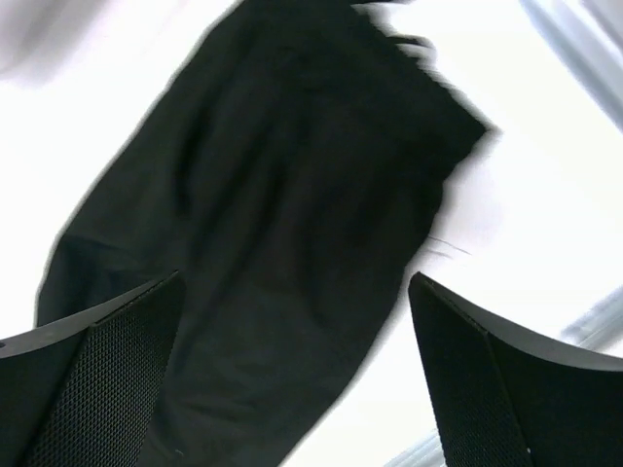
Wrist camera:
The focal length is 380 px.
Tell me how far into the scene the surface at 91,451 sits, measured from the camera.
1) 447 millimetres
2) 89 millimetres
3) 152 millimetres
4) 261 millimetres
2) 89 millimetres
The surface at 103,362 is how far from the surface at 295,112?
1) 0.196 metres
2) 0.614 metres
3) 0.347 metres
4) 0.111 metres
1) 0.196 metres
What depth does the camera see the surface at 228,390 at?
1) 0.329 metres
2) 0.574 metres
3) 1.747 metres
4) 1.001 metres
1) 0.329 metres
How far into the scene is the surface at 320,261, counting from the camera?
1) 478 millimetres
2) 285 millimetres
2) 285 millimetres
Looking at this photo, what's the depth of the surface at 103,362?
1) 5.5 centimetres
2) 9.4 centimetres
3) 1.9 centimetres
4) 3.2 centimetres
2) 9.4 centimetres
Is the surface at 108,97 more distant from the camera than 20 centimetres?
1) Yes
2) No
1) Yes
